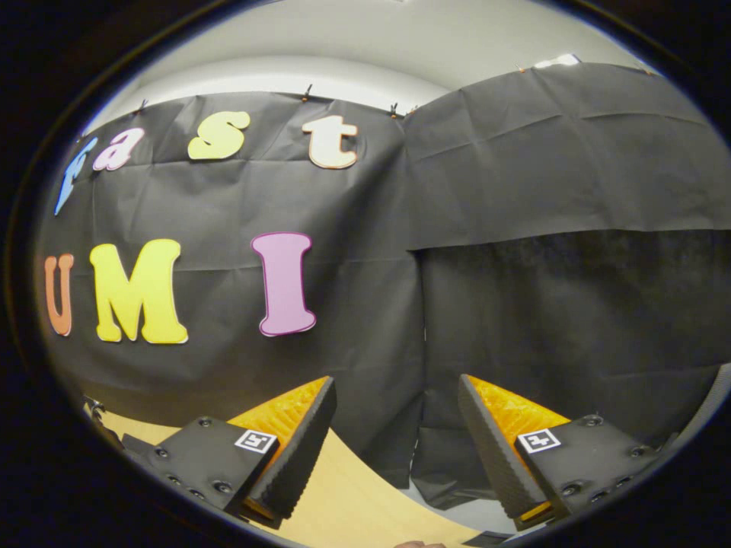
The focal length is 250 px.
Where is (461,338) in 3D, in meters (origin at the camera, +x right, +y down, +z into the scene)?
(0.347, 0.259, 0.831)

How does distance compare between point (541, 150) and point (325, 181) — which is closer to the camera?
point (541, 150)

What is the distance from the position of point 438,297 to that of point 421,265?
16.8 centimetres

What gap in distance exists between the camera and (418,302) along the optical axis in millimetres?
988

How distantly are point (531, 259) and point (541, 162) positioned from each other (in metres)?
0.324

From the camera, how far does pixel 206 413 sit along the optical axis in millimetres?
564

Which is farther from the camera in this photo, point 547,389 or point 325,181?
point 325,181

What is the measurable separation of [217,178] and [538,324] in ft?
3.740

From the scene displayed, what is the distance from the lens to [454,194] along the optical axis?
786 millimetres

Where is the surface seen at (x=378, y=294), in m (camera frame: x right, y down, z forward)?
(0.050, 0.086, 0.924)

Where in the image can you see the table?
[343, 495]

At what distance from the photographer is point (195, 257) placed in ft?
2.082

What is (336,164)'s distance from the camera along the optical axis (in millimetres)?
897

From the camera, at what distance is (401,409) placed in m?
0.933

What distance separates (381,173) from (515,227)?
2.010 feet

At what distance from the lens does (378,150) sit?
0.979 m

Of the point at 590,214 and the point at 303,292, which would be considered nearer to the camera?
the point at 590,214

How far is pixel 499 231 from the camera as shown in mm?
636
